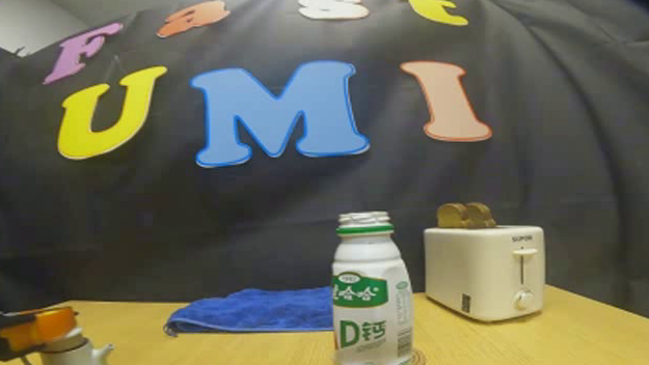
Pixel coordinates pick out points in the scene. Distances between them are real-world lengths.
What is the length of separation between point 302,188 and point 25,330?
0.538 meters

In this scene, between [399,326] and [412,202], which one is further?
[412,202]

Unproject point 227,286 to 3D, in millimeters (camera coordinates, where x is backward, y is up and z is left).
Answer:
(-591, -237, 198)

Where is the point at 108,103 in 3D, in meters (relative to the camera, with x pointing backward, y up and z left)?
(-0.642, 0.295, 0.527)

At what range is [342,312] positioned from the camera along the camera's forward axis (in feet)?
0.658

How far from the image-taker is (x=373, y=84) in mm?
665

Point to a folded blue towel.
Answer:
(249, 310)

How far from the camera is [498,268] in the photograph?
371mm

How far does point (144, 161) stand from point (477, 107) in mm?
780

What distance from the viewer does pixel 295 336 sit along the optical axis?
361mm

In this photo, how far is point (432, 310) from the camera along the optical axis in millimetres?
435

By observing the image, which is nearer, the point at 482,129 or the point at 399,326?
the point at 399,326

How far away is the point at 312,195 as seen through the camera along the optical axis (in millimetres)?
621

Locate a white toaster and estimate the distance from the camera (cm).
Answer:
(485, 272), 37.6 cm

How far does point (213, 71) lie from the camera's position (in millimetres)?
651

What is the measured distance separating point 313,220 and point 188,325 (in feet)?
1.065

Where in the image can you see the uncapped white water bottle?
(371, 313)

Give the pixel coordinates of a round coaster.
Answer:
(416, 361)

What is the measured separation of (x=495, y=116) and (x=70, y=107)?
3.649ft

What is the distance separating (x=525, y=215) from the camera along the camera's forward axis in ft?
2.086
